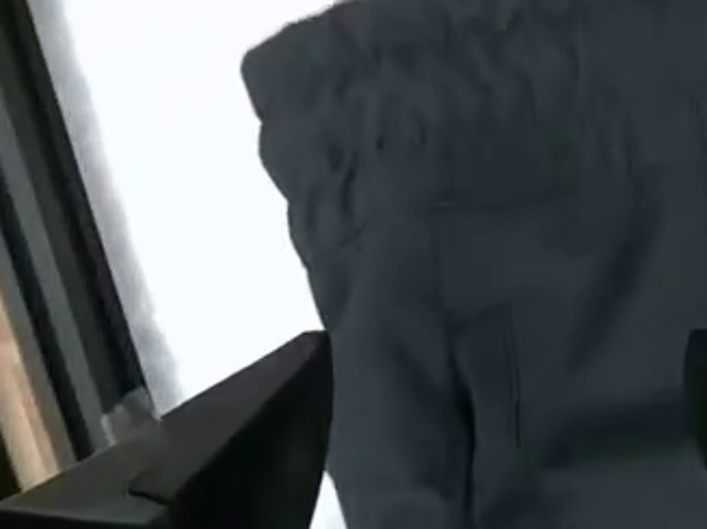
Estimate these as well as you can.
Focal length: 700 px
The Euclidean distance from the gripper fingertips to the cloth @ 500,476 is 79 millimetres.
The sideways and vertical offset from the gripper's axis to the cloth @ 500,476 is 4 millimetres to the right and 60 millimetres down.
